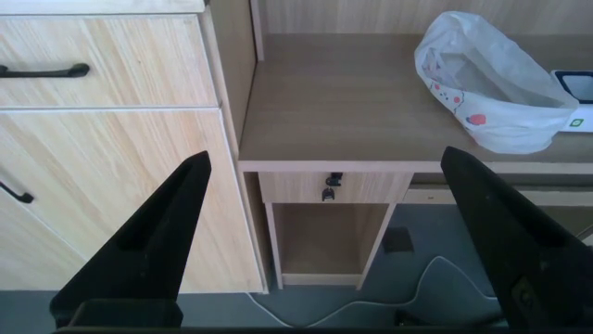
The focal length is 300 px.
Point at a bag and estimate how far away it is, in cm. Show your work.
Pixel: (491, 83)
Opposite edges: (428, 27), (550, 143)
Size in pixels = √((550 − 428)² + (143 − 27)²) = 168 px
Actual size ≈ 34.4 cm
Depth = focal length × actual size / size in pixels = 300 × 34.4 / 168 = 61.4 cm
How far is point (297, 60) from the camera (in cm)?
73.6
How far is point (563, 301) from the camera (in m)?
0.071
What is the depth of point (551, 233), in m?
0.083
